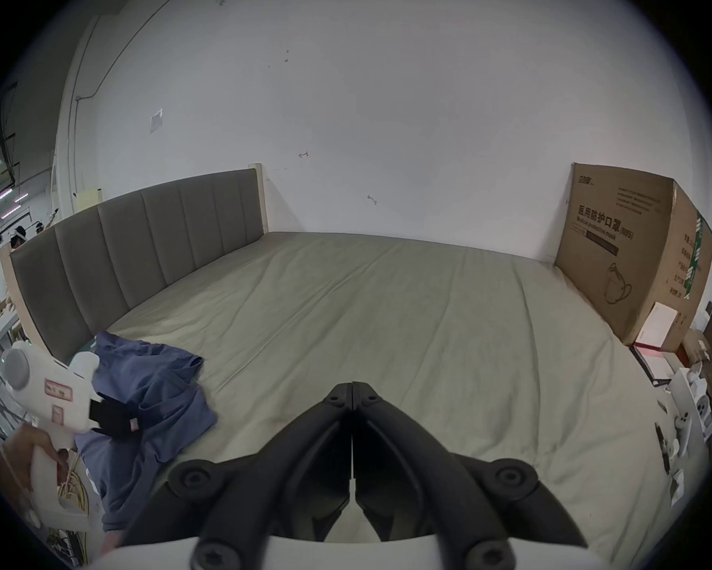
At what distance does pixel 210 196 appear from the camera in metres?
0.75

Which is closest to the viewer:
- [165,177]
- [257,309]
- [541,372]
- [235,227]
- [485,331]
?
[541,372]

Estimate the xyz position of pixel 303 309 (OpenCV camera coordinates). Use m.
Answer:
(-0.117, 0.054, 0.497)

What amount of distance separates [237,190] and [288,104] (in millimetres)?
493

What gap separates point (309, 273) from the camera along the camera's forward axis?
0.67 metres

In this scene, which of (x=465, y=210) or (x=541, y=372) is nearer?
(x=541, y=372)

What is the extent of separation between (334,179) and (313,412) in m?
1.05

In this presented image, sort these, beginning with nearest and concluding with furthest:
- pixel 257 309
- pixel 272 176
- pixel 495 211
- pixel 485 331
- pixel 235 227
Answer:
pixel 485 331, pixel 257 309, pixel 495 211, pixel 235 227, pixel 272 176

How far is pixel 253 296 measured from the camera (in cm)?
54.5

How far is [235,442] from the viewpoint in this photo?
0.22 meters

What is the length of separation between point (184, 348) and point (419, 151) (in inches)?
40.36

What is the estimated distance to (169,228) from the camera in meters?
0.60

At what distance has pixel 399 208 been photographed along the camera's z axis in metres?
0.96

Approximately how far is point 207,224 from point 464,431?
100.6 centimetres

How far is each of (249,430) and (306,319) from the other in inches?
10.09

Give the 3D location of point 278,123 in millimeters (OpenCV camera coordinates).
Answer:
(-377, -802, 896)

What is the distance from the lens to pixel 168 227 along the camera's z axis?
23.35 inches

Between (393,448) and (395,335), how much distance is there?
367 mm

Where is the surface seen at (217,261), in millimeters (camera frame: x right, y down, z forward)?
(-553, -97, 793)

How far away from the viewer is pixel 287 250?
33.89 inches

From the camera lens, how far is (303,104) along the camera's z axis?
82.8 cm

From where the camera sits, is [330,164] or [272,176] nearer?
[330,164]

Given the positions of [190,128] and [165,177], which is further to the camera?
[165,177]
